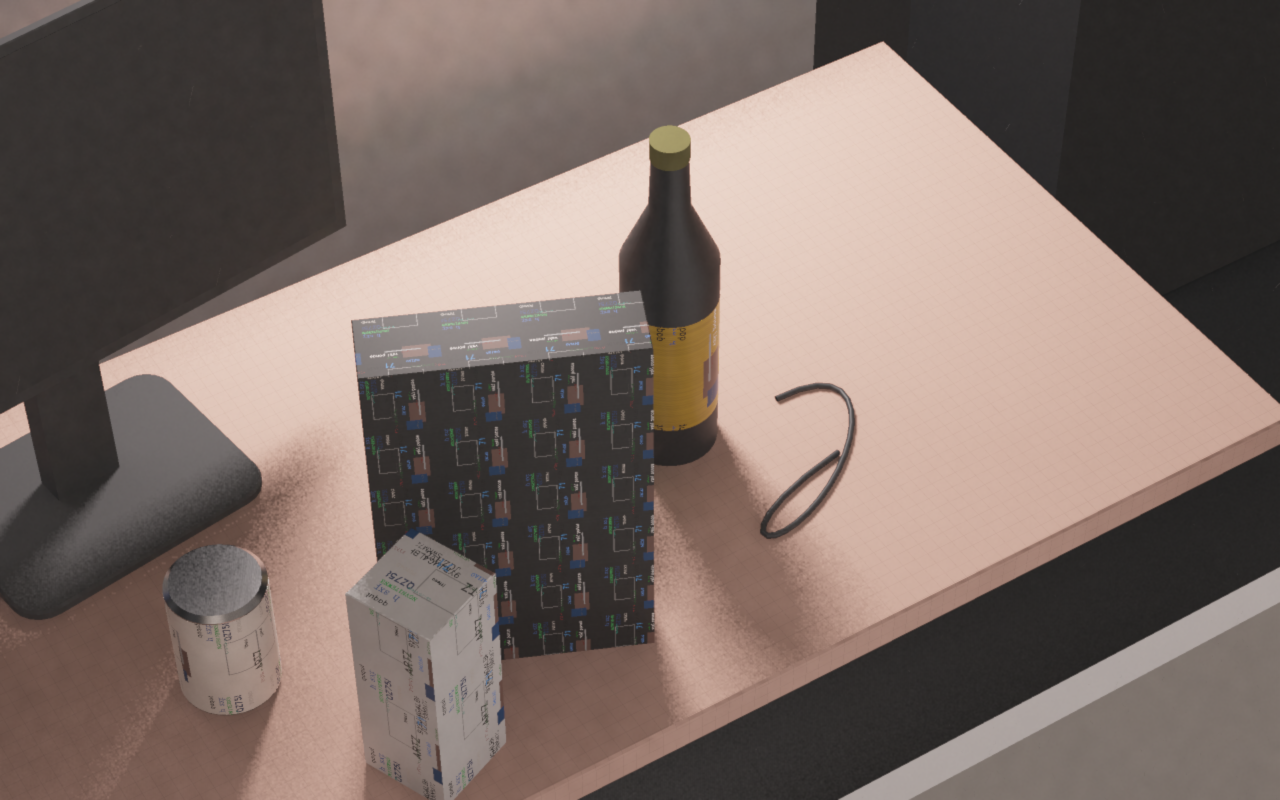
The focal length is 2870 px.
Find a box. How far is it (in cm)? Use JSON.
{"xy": [427, 666], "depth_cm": 189.7}
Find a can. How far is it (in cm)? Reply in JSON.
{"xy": [222, 629], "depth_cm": 199.3}
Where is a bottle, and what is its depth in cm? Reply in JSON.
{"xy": [677, 302], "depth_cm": 210.9}
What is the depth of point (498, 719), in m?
2.019
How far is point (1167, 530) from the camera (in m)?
3.233
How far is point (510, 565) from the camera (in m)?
2.026
